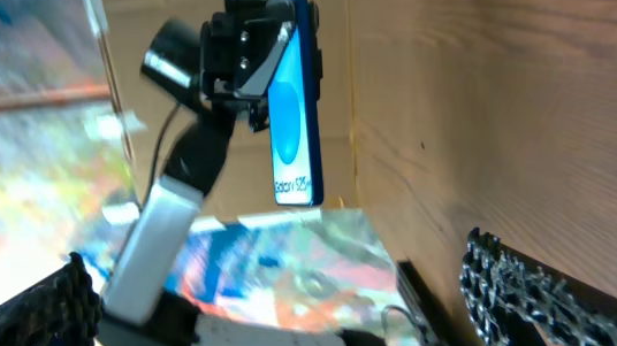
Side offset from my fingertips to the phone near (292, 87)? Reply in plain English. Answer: The lateral offset of the phone near (292, 87) from the gripper fingertips is 1.6 cm right.
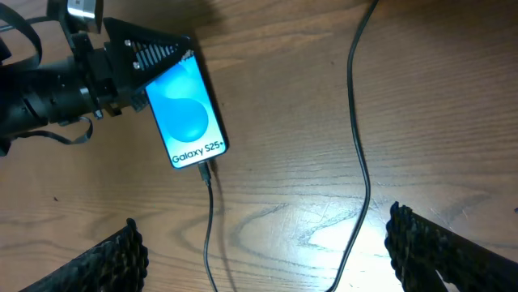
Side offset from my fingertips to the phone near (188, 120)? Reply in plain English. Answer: The lateral offset of the phone near (188, 120) from the gripper fingertips is 9.0 cm left.
